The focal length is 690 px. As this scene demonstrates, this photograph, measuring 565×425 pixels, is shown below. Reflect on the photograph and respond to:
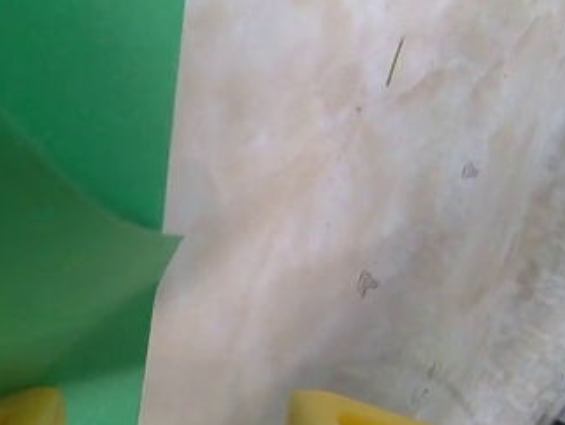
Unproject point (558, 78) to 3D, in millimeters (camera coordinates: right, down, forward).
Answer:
(90, -45, 242)

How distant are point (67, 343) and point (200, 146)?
34mm

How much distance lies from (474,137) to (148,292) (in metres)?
0.124

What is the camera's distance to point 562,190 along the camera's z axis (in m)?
0.300

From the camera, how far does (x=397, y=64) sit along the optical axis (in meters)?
0.145

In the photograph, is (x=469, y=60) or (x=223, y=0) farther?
(x=469, y=60)

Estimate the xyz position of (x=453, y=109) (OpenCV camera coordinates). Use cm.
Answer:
(4.1, -2.5, 17.7)

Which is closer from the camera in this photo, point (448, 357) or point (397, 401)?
point (397, 401)

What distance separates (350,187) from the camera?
5.74 inches

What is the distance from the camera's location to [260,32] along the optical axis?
0.104 meters

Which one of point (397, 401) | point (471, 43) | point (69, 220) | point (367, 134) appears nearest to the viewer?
point (69, 220)

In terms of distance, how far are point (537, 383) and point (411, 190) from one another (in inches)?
10.59

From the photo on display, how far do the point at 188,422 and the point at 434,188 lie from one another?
92 mm

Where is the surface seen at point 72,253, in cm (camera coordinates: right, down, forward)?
(-2.6, 0.5, 8.3)

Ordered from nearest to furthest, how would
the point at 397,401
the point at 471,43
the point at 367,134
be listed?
1. the point at 367,134
2. the point at 471,43
3. the point at 397,401

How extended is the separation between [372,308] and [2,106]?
0.125 m

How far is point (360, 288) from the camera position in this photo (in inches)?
6.58

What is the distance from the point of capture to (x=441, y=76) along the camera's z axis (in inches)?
6.45

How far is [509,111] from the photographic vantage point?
0.212 meters

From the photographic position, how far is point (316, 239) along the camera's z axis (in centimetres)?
14.2

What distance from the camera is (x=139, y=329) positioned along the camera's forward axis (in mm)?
99
